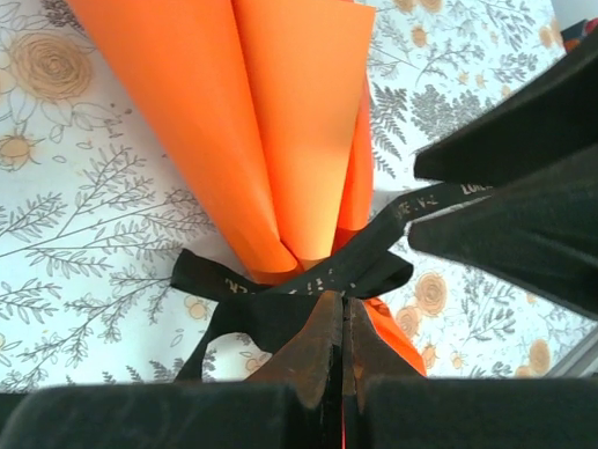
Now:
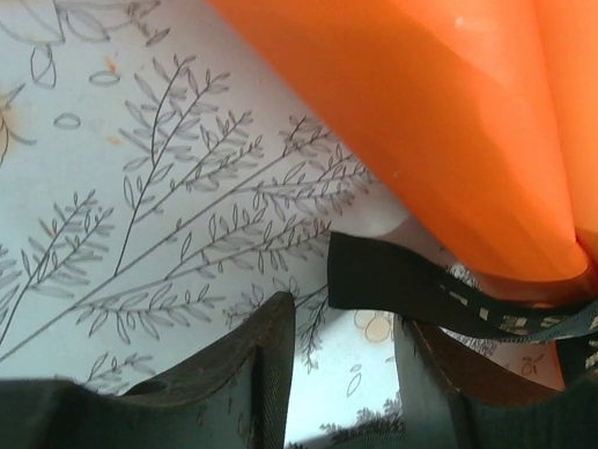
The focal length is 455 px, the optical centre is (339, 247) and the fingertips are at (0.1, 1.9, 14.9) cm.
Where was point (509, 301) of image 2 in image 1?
[262, 284]
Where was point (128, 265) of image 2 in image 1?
[66, 234]
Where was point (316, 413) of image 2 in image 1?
[148, 352]
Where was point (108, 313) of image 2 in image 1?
[45, 256]
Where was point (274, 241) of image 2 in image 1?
[149, 244]
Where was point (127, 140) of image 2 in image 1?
[86, 175]
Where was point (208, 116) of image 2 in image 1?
[130, 175]
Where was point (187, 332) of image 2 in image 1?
[86, 280]
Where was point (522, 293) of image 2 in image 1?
[268, 279]
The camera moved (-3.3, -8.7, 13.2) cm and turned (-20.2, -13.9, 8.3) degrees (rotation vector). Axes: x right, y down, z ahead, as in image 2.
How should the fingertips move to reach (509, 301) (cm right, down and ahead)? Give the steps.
In image 1: (262, 284)
Lens distortion: small
Corrected for the turn = (262, 284) rotated by (20.2, 13.9, -8.3) degrees = (368, 124)
Parallax in y = 124 - 301 = -177 px
Pixels from centre = 124 - 247 = -123 px
Depth = (focal length * move down - pixels from centre * move ahead) / parallax = (455 * (-8.7) - (-123) * 13.2) / (-177) = (-3958.5 - (-1623.6)) / (-177) = -2334.9 / (-177) = 13.2 cm
Right of the camera = (x - centre x) * depth / focal length = (509 - 339) * 13.2 / 455 = 4.9 cm
Down from the camera = (y - centre y) * depth / focal length = (301 - 247) * 13.2 / 455 = 1.6 cm
From the fingertips = (right, down, depth) - fingertips = (4.9, 1.6, 13.2) - (0.1, 1.9, 14.9) = (4.8, -0.3, -1.7) cm
Between the fingers? maybe
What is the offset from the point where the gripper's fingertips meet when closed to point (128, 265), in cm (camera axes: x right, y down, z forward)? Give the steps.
In image 1: (66, 234)
Lens distortion: small
Corrected for the turn = (66, 234) rotated by (20.2, 13.9, -8.3) degrees = (179, 107)
Parallax in y = 107 - 265 = -158 px
Pixels from centre = 107 - 247 = -140 px
Depth = (focal length * move down - pixels from centre * move ahead) / parallax = (455 * (-8.7) - (-140) * 13.2) / (-158) = (-3958.5 - (-1848)) / (-158) = -2110.5 / (-158) = 13.4 cm
Right of the camera = (x - centre x) * depth / focal length = (128 - 339) * 13.4 / 455 = -6.2 cm
Down from the camera = (y - centre y) * depth / focal length = (265 - 247) * 13.4 / 455 = 0.5 cm
From the fingertips = (right, down, depth) - fingertips = (-6.2, 0.5, 13.4) - (0.1, 1.9, 14.9) = (-6.3, -1.4, -1.5) cm
Between the fingers? no
